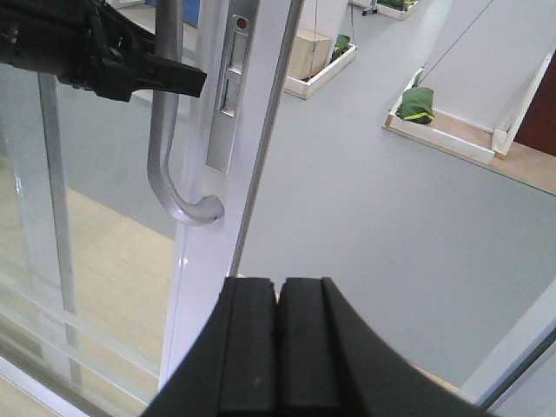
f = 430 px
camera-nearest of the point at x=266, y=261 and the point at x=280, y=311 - the point at x=280, y=311
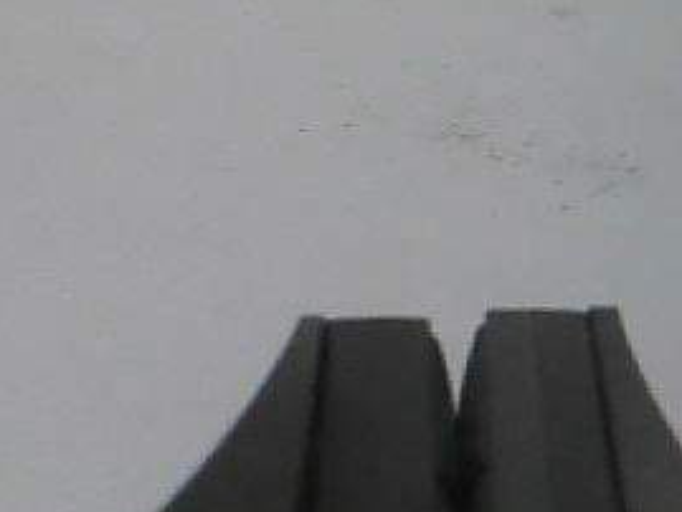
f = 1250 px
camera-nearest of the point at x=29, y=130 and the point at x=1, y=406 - the point at x=1, y=406
